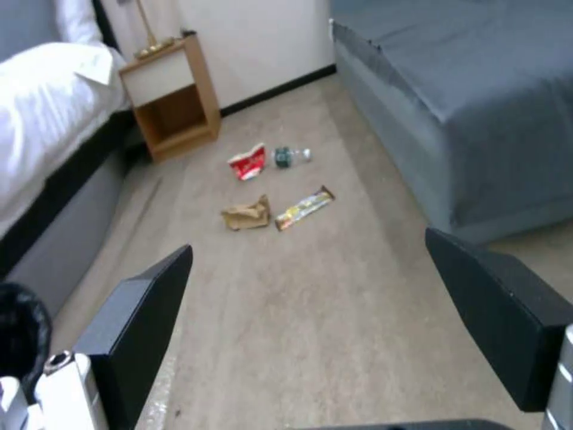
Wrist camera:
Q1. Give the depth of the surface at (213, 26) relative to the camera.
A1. approximately 1833mm

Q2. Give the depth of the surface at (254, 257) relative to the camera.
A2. approximately 929mm

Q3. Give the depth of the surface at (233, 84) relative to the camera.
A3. approximately 1973mm

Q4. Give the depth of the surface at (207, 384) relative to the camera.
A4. approximately 666mm

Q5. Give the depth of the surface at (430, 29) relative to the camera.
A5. approximately 871mm

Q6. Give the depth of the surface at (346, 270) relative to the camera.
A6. approximately 776mm

